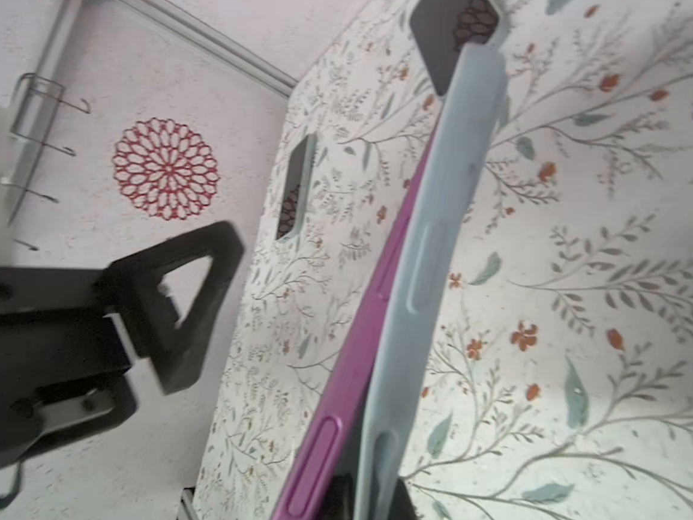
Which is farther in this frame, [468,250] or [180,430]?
[180,430]

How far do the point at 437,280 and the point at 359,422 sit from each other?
0.097 feet

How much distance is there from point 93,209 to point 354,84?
0.46 m

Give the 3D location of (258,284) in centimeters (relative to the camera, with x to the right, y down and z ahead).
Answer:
(-13.7, 3.7, 64.8)

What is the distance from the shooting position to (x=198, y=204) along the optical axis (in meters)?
0.76

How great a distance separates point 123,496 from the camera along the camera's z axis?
2.158 feet

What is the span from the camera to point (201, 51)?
2.583 ft

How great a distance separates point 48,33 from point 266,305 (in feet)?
1.68

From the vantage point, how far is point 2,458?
0.451ft

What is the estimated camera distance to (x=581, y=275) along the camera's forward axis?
0.20 m

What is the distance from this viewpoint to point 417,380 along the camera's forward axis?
7.5cm

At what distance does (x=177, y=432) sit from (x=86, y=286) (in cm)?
60.1

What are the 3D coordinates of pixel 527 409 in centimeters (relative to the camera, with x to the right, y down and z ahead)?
(9.7, 7.5, 20.8)

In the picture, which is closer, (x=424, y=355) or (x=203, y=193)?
(x=424, y=355)

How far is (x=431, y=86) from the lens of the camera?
37.7cm

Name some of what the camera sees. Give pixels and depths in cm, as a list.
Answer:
- pale grey phone case (444,220): 7.9 cm

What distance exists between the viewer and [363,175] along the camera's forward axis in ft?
1.47

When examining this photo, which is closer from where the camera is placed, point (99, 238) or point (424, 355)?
point (424, 355)
